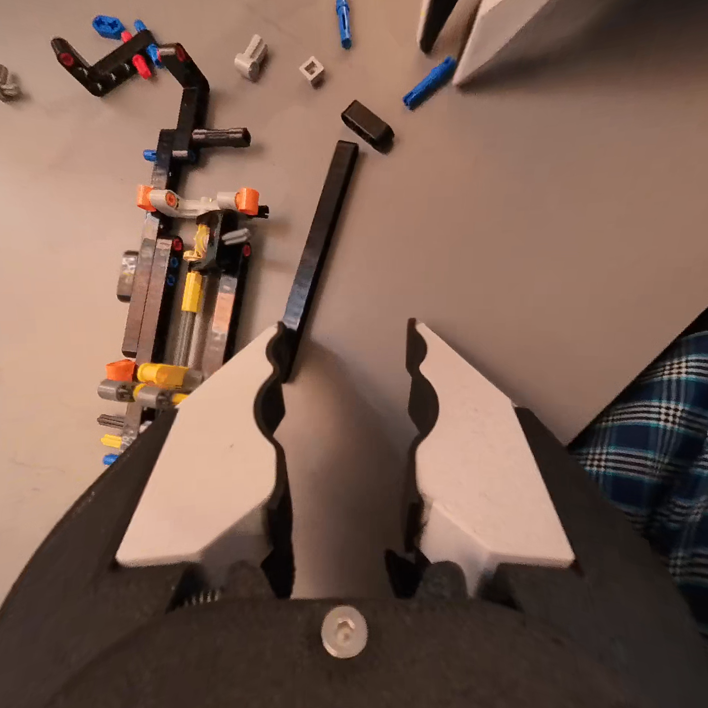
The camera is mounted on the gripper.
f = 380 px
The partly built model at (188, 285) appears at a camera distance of 162 millimeters.
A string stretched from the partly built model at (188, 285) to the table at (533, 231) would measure 142 millimeters.
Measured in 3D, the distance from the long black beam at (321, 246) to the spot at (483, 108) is 87 millimeters.
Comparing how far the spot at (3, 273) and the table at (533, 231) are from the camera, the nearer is the table at (533, 231).
